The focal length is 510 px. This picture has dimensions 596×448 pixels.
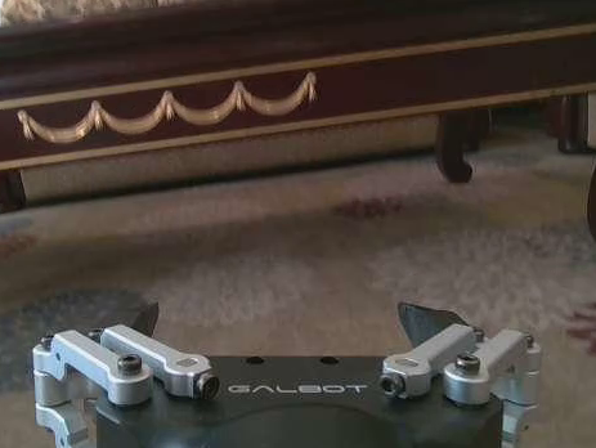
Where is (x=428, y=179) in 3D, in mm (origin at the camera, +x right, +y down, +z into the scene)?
(419, -146, 1672)

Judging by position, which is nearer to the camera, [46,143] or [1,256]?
[46,143]

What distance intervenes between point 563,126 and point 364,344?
1.394 metres

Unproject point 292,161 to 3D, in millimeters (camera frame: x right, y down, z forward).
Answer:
(-22, -243, 1949)

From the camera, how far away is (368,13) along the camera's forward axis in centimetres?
73.3

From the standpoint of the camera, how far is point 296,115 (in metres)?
0.777

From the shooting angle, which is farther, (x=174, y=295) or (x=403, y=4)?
(x=174, y=295)

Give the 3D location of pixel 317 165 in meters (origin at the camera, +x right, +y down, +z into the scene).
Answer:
(0.074, -0.235, 2.015)

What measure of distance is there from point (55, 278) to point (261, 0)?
808 mm

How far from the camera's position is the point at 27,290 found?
1078 mm

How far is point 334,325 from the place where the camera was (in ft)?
2.663

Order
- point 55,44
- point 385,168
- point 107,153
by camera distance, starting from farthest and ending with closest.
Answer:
point 385,168 → point 107,153 → point 55,44

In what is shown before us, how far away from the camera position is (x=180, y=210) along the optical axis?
1.624m

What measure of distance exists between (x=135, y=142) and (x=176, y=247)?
54.7 centimetres

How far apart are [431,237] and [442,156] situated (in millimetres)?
514

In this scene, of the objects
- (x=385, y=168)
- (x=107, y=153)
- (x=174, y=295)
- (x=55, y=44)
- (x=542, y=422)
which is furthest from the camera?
(x=385, y=168)

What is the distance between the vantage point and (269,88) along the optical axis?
756 mm

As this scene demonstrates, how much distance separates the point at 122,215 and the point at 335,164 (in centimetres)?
85.3

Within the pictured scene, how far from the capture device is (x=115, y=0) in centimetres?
223.0

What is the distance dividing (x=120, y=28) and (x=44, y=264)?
77.8cm

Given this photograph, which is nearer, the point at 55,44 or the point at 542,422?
the point at 542,422

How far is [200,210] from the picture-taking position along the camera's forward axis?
5.237 feet

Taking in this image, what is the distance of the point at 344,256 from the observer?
109.2cm
